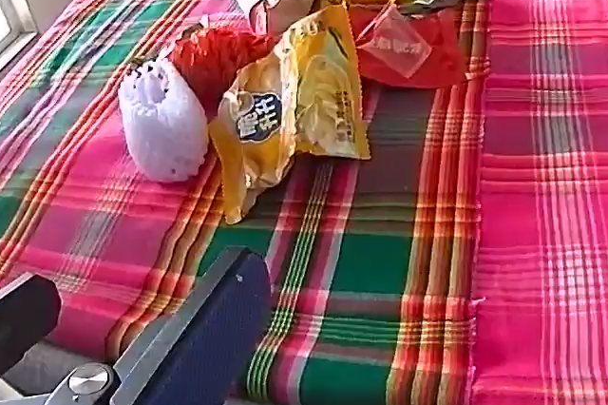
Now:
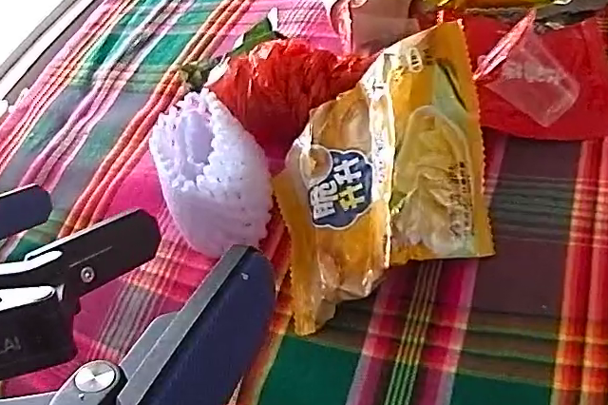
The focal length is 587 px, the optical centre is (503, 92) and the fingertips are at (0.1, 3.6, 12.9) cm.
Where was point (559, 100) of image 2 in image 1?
[419, 59]
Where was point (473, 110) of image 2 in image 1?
[353, 61]
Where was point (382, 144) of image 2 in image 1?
[289, 83]
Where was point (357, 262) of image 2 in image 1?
[271, 161]
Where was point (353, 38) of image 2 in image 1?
[267, 27]
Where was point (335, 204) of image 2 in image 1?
[256, 127]
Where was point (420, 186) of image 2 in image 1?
[316, 103]
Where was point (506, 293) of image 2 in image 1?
[379, 181]
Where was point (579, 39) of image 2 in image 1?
[436, 23]
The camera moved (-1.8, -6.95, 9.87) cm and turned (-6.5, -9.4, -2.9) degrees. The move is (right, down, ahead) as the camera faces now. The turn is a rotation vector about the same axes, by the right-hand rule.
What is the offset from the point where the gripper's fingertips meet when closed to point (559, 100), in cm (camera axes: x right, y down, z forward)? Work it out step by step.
Same point in image 1: (419, 59)
Lens distortion: small
With the camera's turn undone = (419, 59) rotated by (6.5, 9.4, 2.9) degrees = (519, -10)
Disparity in y = -10 − 100 = -110 px
Pixels from centre = -10 − 92 = -102 px
Depth = (focal length × move down − pixels from centre × move ahead) ÷ disparity = (587 × (-6.95) − (-102) × 9.87) ÷ (-110) = (-4079.65 − (-1006.74)) ÷ (-110) = -3072.91 ÷ (-110) = 27.9 cm
Right of the camera = (x − centre x) × depth ÷ focal length = (559 − 503) × 27.9 ÷ 587 = 2.7 cm
Down from the camera = (y − centre y) × depth ÷ focal length = (100 − 92) × 27.9 ÷ 587 = 0.4 cm
From the fingertips = (right, down, depth) − fingertips = (2.7, 0.4, 27.9) − (0.1, 3.6, 12.9) = (2.6, -3.2, 15.0) cm
Would the fingertips close on that exact spot? no
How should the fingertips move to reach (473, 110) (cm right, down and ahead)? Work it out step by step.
Same point in image 1: (353, 61)
Lens distortion: small
With the camera's turn undone = (353, 61) rotated by (6.5, 9.4, 2.9) degrees = (455, -10)
Disparity in y = -10 − 110 = -120 px
Pixels from centre = -10 − 92 = -102 px
Depth = (focal length × move down − pixels from centre × move ahead) ÷ disparity = (587 × (-6.95) − (-102) × 9.87) ÷ (-120) = (-4079.65 − (-1006.74)) ÷ (-120) = -3072.91 ÷ (-120) = 25.6 cm
Right of the camera = (x − centre x) × depth ÷ focal length = (473 − 503) × 25.6 ÷ 587 = -1.3 cm
Down from the camera = (y − centre y) × depth ÷ focal length = (110 − 92) × 25.6 ÷ 587 = 0.8 cm
From the fingertips = (right, down, depth) − fingertips = (-1.3, 0.8, 25.6) − (0.1, 3.6, 12.9) = (-1.4, -2.8, 12.7) cm
Would the fingertips close on that exact spot? no
